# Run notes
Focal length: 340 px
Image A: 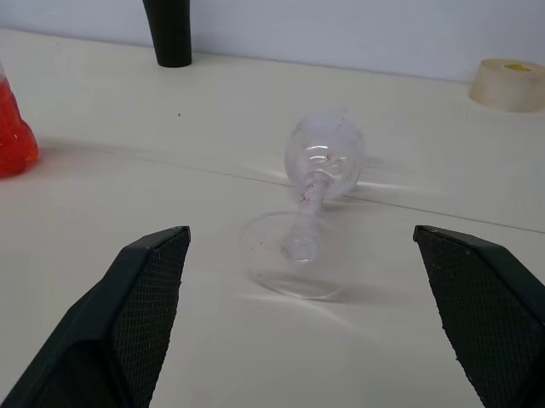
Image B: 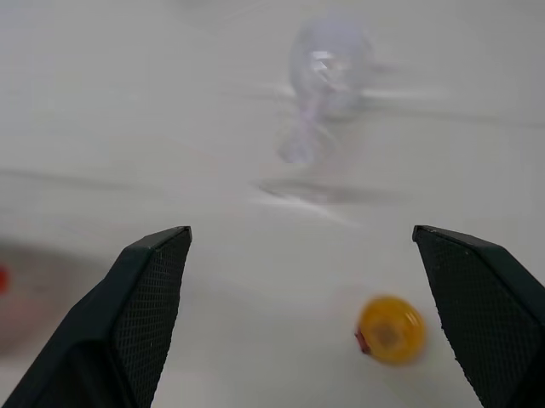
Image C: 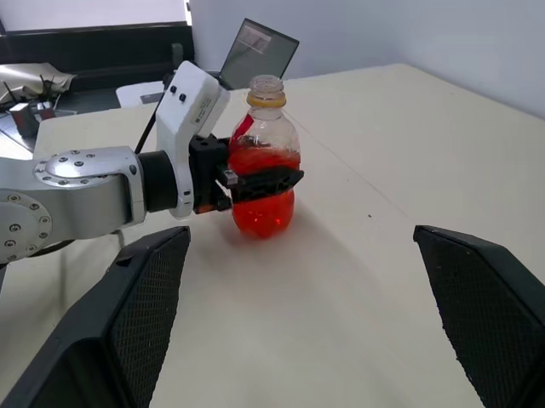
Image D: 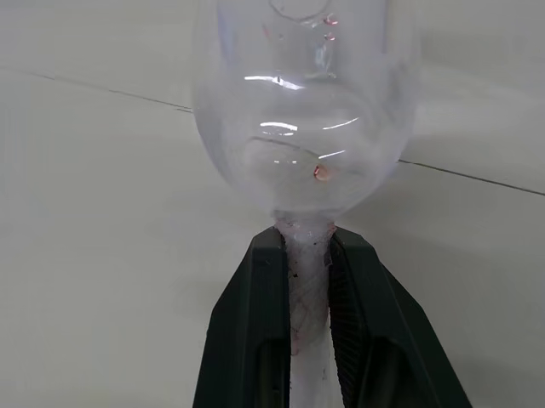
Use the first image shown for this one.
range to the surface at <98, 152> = 35.4 cm
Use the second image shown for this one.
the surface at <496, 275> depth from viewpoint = 6.8 cm
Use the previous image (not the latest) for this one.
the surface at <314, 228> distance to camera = 35.6 cm
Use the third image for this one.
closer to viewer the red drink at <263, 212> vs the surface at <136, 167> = the surface at <136, 167>
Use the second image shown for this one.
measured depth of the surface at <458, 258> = 8.1 cm
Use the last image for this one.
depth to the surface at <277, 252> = 7.4 cm
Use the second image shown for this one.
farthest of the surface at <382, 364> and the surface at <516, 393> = the surface at <382, 364>
